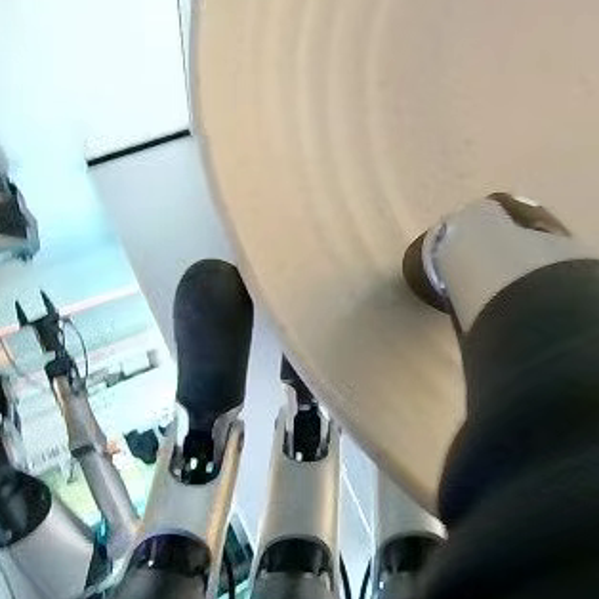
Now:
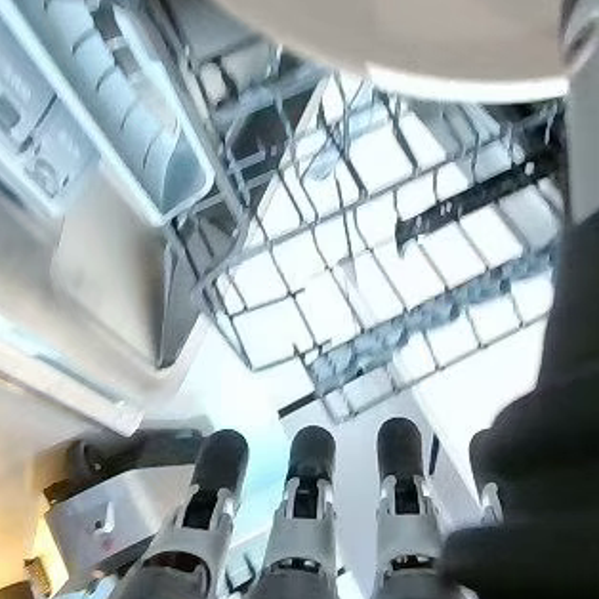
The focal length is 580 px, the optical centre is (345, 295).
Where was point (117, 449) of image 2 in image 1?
out of view
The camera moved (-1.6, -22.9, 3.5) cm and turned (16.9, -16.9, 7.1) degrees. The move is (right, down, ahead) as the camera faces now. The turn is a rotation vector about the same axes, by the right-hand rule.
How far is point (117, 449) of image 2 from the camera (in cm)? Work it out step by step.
Same point in image 1: out of view, so can't triangulate
Depth by eye ≈ 187.7 cm
